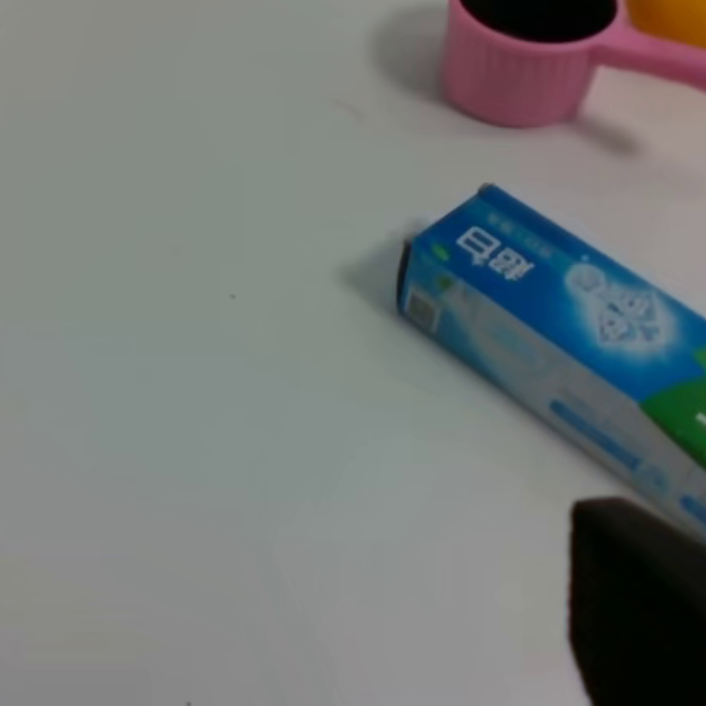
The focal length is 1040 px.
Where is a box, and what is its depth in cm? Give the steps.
Position in the image: (672, 403)
Endpoints: (582, 447), (679, 303)
Size in pixels = √((679 − 582)² + (447 − 303)²) = 174 px
Physical size ≈ 7.0 cm
Depth = focal length × physical size ÷ size in pixels = 1040 × 7.0 ÷ 174 = 41.8 cm
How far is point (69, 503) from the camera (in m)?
0.400
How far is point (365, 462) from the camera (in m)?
0.420
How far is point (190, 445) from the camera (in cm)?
42.0
